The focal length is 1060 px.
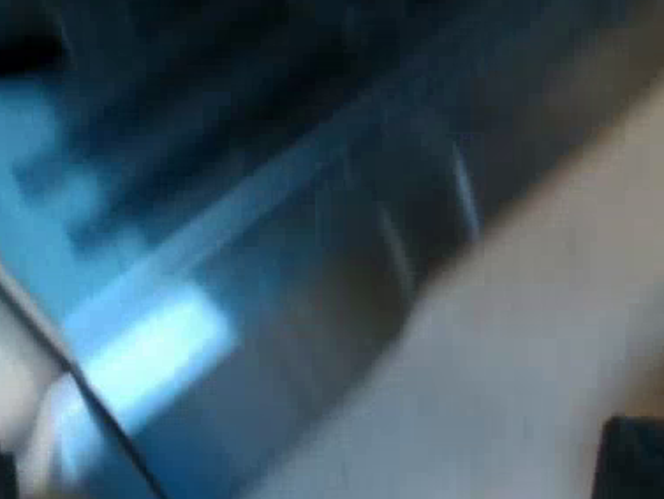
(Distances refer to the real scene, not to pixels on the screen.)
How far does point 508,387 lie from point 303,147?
0.07 m

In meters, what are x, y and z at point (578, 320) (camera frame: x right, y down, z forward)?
(0.053, 0.015, 0.235)

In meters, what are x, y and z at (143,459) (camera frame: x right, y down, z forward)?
(-0.031, 0.035, 0.174)

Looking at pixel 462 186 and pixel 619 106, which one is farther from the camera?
pixel 619 106

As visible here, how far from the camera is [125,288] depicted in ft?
0.57

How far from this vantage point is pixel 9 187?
183 mm

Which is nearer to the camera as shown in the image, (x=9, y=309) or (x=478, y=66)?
(x=9, y=309)

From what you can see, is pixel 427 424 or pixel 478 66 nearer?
pixel 478 66

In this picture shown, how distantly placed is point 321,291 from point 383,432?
0.05 m

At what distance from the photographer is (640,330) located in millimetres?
234

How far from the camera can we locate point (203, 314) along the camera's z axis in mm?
174

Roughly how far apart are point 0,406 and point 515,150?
0.11 m

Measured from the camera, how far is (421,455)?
219 millimetres

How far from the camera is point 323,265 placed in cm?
18.3

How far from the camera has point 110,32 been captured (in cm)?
20.1

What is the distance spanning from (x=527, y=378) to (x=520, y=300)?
19 mm

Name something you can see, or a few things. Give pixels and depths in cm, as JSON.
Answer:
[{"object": "drip tray", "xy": [224, 177], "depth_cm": 18.5}]

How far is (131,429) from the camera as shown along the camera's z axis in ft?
0.55
